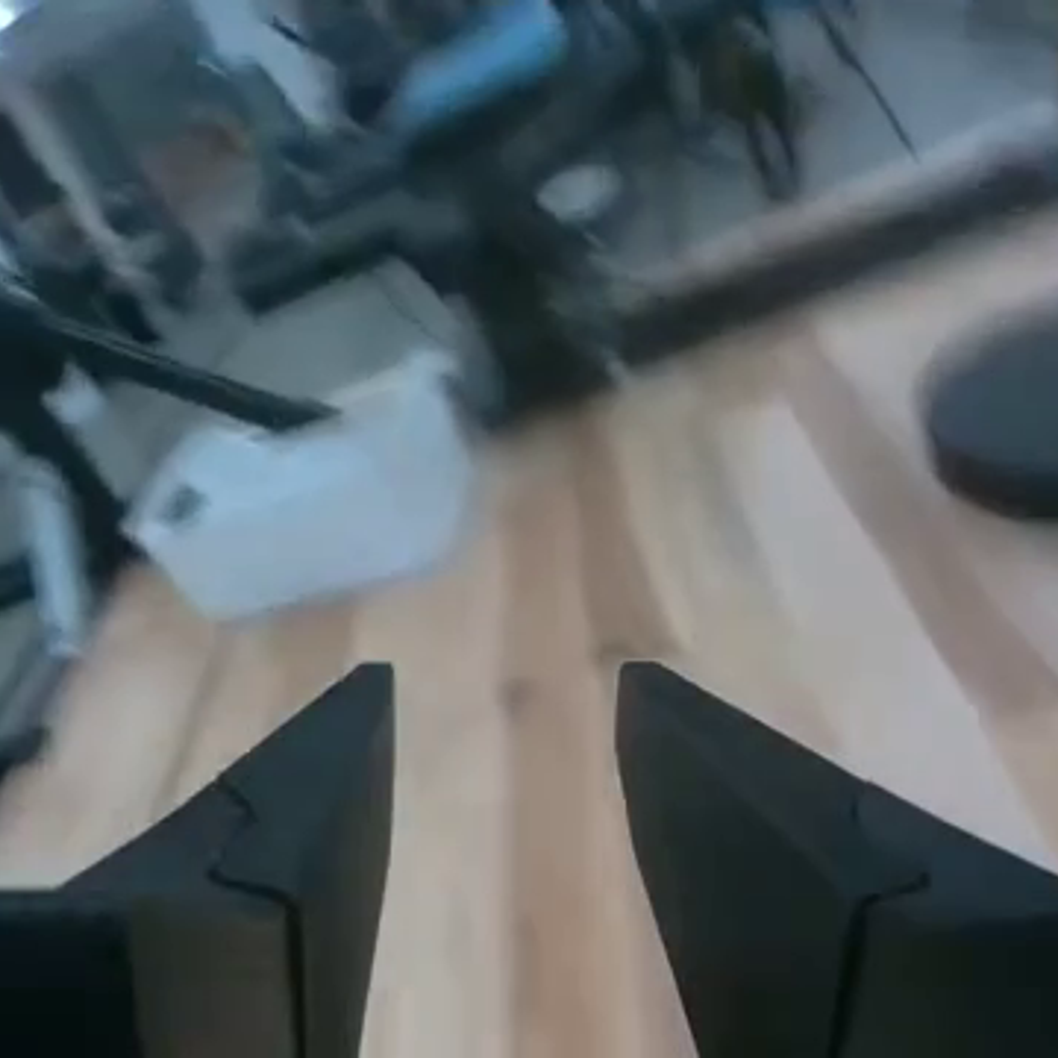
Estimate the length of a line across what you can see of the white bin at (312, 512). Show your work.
Actual size ≈ 20.5 cm
Edge pixels: (147, 552), (468, 447)
Size in pixels = √((468 - 147)² + (552 - 447)²) = 338 px
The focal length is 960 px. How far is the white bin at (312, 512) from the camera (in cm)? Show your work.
Distance = focal length × actual size / size in pixels = 960 × 20.5 / 338 = 58.2 cm
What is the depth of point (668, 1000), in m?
0.294
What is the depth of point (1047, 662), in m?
0.331
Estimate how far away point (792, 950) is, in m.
0.067
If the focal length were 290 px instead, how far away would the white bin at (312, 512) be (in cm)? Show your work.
Distance = focal length × actual size / size in pixels = 290 × 20.5 / 338 = 17.6 cm
